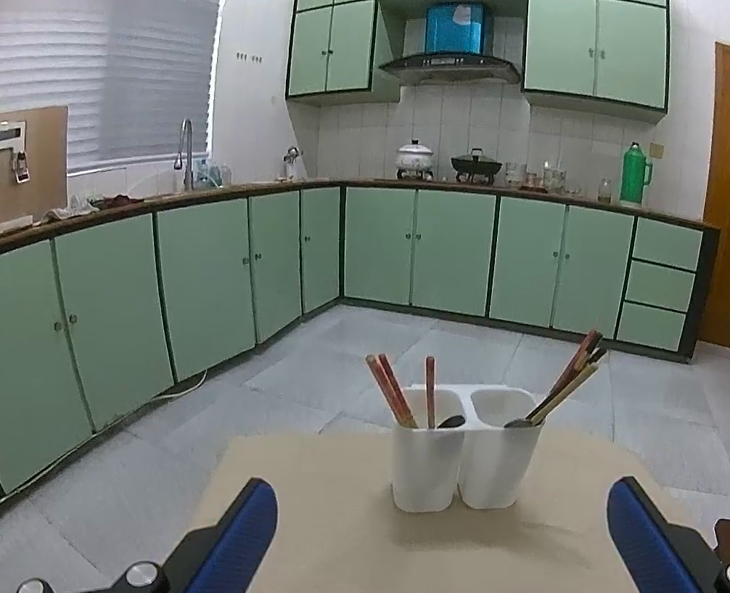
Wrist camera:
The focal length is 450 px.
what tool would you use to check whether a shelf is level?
a spirit level
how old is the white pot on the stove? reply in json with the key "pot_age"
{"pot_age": "can't tell from the photo"}
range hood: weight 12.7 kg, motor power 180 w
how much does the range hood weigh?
12.7 kg
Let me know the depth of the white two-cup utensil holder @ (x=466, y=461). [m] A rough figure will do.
Approx. 0.4 metres.
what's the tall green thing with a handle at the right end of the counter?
it looks like a green thermos flask.
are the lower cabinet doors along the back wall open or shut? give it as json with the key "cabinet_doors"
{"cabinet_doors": "shut"}
